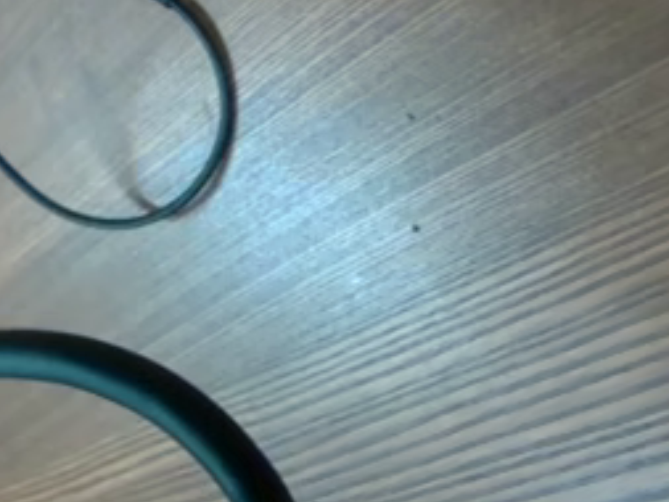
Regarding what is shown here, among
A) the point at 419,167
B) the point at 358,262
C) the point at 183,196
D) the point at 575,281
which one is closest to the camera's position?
the point at 575,281

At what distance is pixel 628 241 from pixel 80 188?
301 mm

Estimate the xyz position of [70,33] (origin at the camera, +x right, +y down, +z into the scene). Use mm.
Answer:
(-148, -122, 469)

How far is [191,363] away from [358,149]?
0.158 meters

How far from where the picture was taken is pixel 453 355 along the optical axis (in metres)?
0.380

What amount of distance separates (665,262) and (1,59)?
1.268 feet

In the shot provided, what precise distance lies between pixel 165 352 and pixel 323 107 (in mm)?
171

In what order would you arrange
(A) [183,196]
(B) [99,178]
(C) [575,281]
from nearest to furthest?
(C) [575,281], (A) [183,196], (B) [99,178]

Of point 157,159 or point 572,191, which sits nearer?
point 572,191

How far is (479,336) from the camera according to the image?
1.220ft

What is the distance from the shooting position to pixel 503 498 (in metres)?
0.379

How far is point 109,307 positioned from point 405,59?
0.232 metres

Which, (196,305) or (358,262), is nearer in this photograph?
(358,262)

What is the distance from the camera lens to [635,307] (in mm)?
336

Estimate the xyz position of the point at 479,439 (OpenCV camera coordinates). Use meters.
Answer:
(0.063, 0.083, 0.381)

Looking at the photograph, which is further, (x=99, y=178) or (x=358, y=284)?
(x=99, y=178)

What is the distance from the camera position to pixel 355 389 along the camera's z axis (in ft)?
1.346

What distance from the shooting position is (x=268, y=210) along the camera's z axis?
0.419 meters

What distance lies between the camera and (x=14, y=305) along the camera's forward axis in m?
0.535

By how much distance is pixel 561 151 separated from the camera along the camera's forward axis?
34.0 centimetres

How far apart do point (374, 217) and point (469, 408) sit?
9.4 centimetres

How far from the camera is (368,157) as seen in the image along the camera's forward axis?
38.5 centimetres

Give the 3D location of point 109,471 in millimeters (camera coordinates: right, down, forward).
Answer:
(-136, 133, 513)
